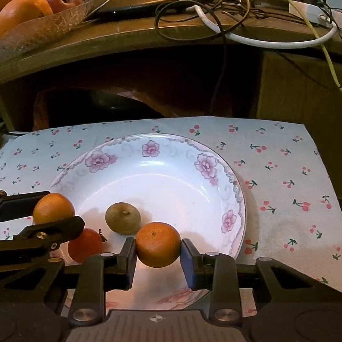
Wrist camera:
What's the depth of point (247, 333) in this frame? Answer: It's about 45 millimetres away.
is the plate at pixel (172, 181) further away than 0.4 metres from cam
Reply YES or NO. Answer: NO.
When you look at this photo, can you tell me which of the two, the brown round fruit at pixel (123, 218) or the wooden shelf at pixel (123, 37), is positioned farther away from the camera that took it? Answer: The wooden shelf is farther.
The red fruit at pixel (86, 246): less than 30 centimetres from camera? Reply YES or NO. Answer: YES.
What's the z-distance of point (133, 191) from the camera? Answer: Its depth is about 231 millimetres.
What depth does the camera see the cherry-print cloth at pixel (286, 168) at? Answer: Maybe 238 millimetres.
